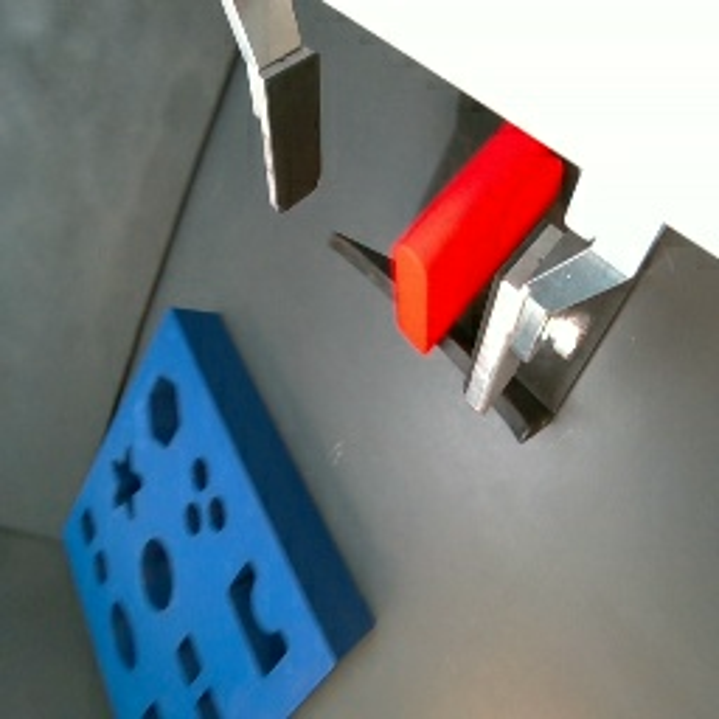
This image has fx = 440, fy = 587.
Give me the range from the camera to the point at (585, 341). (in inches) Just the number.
8.9
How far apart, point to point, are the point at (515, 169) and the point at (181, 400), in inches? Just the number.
10.2
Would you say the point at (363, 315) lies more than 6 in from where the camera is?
Yes
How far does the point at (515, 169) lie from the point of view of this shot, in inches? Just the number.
7.3
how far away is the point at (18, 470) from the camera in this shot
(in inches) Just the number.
18.2
